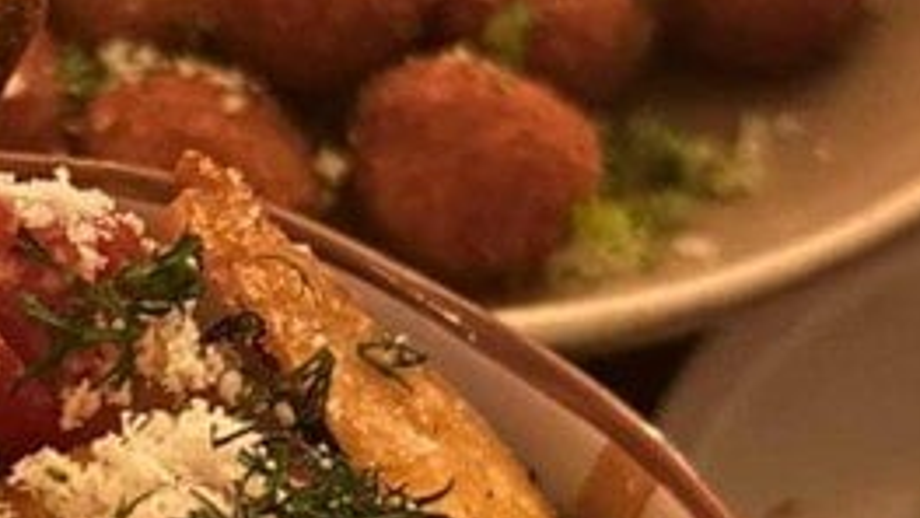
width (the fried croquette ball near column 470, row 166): 2.8 centimeters
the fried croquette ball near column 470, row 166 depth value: 46.2 centimeters
